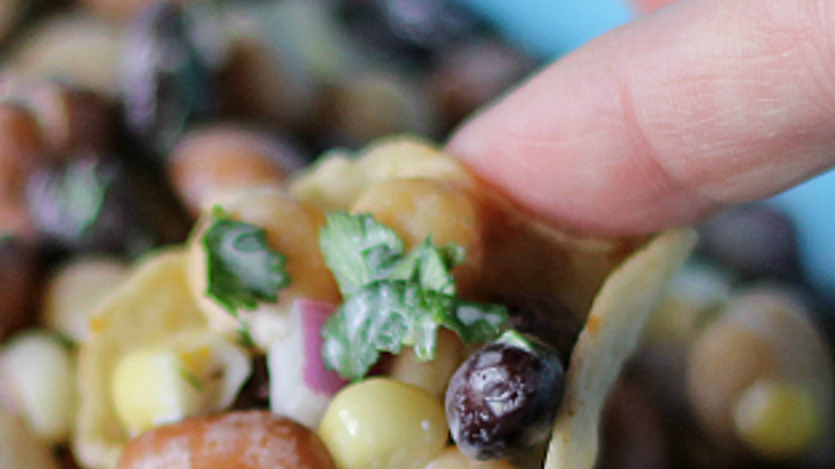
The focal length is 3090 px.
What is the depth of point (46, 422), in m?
0.22
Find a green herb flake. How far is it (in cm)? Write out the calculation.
Pixel: (393, 297)
Edge pixels: (321, 257), (497, 337)
Apparent size = √((497 - 321)² + (337 - 257)²) = 193 px
Real size ≈ 1.3 cm
Depth = focal length · real size / apparent size = 3090 · 1.3 / 193 = 20.8 cm
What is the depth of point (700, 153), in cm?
20.3
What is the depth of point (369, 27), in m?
0.25
